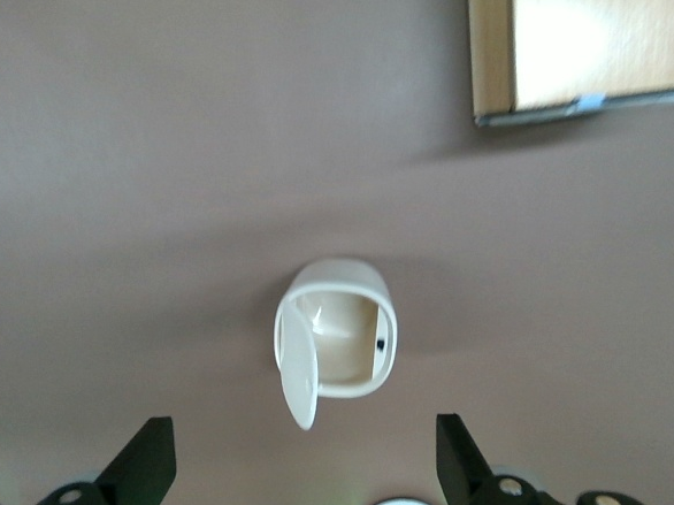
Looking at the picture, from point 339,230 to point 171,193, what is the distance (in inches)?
8.94

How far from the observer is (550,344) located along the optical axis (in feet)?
1.989

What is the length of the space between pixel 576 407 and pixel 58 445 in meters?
0.794

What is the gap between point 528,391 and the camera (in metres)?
0.625

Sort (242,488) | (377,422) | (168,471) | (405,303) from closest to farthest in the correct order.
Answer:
(168,471) → (405,303) → (377,422) → (242,488)

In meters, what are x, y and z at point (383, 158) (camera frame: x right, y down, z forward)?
(0.058, -0.118, 0.559)

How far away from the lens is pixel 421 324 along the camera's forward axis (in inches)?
24.01

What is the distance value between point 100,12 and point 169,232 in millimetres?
279

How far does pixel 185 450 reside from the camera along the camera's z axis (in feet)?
2.237

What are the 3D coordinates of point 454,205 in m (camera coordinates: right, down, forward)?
(0.151, -0.060, 0.568)

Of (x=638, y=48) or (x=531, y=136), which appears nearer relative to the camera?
(x=638, y=48)

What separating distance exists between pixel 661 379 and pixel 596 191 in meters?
0.289

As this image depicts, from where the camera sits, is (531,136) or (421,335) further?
(421,335)

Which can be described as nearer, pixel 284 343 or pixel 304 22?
pixel 284 343

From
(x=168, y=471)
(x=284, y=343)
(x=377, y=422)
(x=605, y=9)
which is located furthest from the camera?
(x=377, y=422)

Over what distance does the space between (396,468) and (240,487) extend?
0.248m

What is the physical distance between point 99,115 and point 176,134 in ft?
0.335

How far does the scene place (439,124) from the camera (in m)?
0.545

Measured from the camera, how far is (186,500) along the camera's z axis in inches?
27.79

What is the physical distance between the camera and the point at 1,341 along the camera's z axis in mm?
654

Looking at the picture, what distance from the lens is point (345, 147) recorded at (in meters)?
0.558

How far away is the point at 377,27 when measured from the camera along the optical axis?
0.522m

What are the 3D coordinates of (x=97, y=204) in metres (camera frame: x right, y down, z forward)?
(-0.323, -0.065, 0.595)
